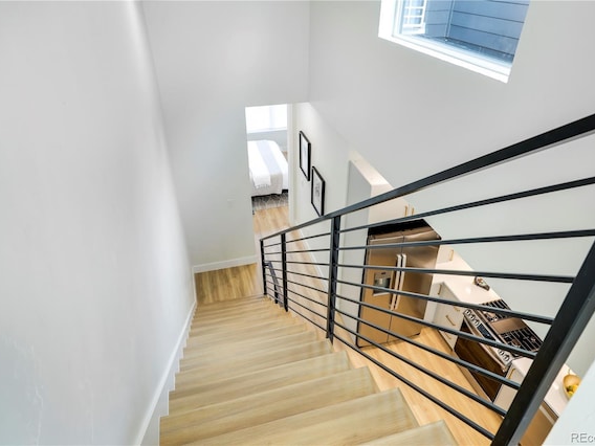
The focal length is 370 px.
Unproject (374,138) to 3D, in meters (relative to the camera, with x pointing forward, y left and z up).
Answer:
(2.71, -0.57, 0.62)

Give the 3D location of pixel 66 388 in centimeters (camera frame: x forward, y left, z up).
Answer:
(114, 70, -51)

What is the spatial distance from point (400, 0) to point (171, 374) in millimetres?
2883

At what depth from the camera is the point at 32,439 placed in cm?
93

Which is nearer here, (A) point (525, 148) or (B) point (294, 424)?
(A) point (525, 148)

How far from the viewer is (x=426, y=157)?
6.82 ft

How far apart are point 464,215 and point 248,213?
3948 mm

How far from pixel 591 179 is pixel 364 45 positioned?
2364 mm

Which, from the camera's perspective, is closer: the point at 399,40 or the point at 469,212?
the point at 469,212

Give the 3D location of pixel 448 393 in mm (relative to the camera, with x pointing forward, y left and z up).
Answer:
(3713, -1532, -1721)

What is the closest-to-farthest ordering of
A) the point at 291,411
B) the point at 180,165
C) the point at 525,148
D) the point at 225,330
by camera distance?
the point at 525,148
the point at 291,411
the point at 225,330
the point at 180,165

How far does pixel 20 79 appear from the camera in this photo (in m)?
1.05

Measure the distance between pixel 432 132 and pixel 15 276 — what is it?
1.90m

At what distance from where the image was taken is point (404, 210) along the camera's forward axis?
3538mm

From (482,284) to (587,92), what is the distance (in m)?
2.83

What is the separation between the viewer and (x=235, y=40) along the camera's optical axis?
3955 mm

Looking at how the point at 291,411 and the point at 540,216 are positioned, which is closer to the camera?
the point at 540,216

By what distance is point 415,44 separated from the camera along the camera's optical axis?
7.16 feet

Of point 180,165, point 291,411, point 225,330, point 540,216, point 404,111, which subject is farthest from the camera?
point 180,165

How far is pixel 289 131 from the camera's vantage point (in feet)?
18.9

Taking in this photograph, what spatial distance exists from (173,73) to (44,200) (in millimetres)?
3316

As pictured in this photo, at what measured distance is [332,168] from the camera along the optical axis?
13.8ft

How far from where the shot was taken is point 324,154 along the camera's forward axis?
4.42 meters
